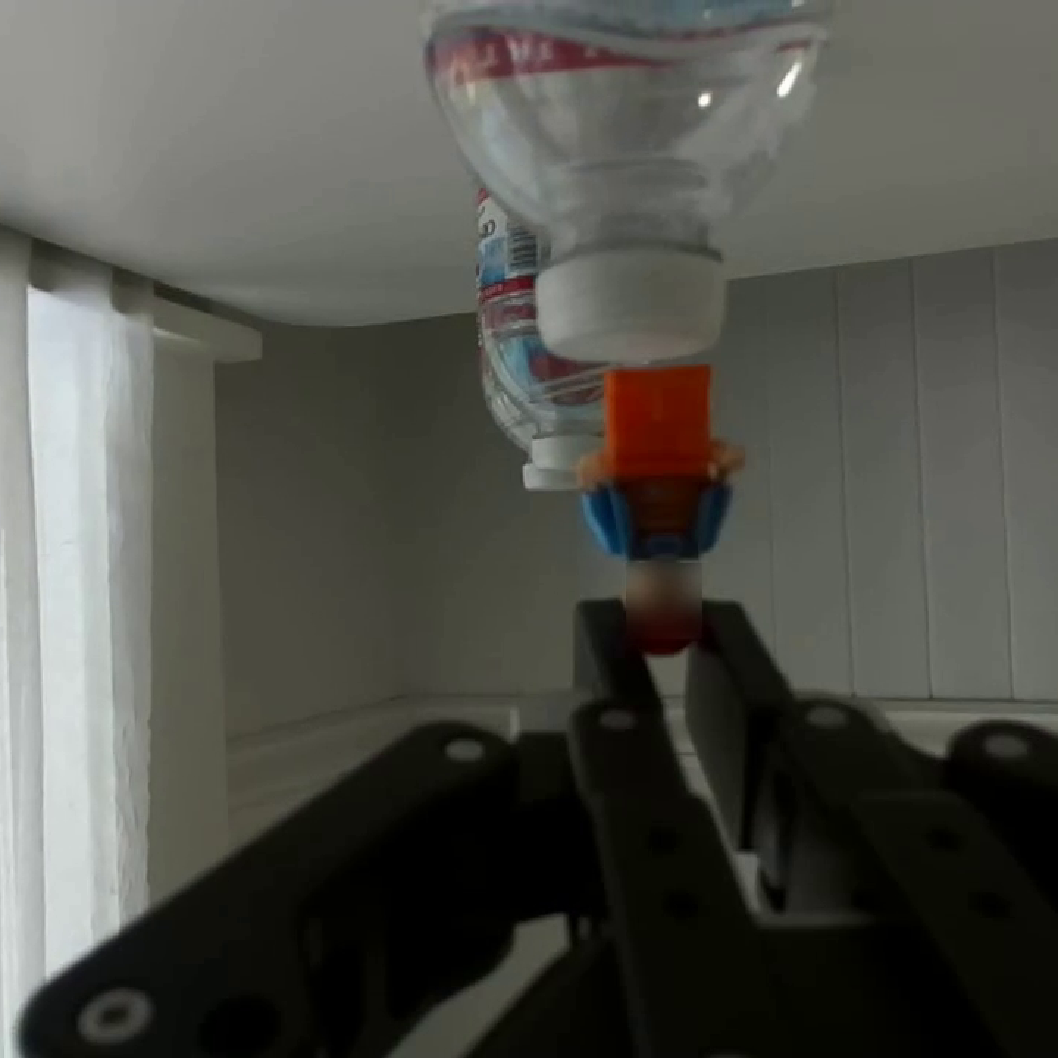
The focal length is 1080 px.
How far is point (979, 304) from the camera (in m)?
1.10
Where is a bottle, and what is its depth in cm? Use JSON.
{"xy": [622, 100], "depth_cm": 15.0}
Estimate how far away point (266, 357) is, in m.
1.12
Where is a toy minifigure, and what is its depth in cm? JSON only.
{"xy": [656, 475], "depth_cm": 15.6}
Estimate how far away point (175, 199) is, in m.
0.66
